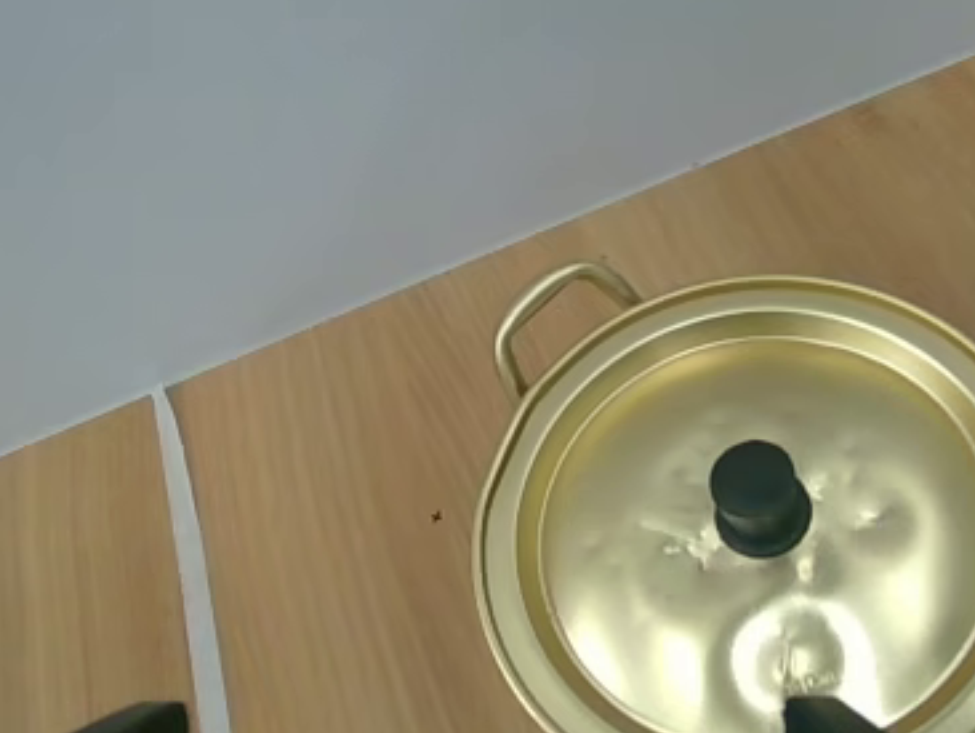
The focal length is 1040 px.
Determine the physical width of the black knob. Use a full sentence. The estimated width of the black knob is 2.5 centimeters.
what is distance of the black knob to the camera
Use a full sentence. Relative to the camera, the black knob sits at a depth of 27.4 centimeters.
